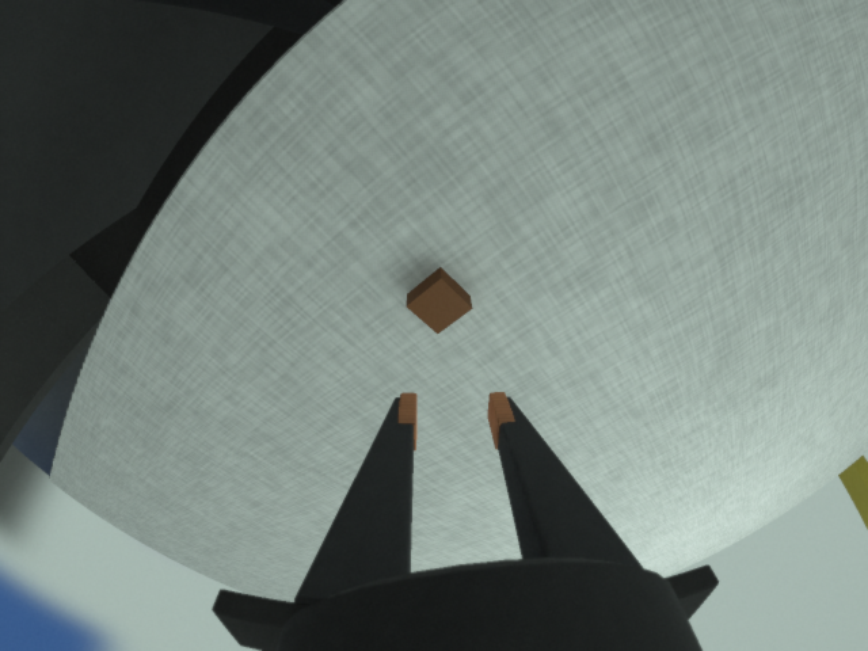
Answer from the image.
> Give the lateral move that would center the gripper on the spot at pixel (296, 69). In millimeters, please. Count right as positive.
-77
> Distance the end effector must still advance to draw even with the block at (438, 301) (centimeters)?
10.4
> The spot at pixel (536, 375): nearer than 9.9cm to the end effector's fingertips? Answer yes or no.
no
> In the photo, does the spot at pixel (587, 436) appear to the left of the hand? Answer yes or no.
no
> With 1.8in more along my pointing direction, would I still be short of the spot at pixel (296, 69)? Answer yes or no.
yes
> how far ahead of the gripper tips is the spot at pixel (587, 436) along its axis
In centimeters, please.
15.8
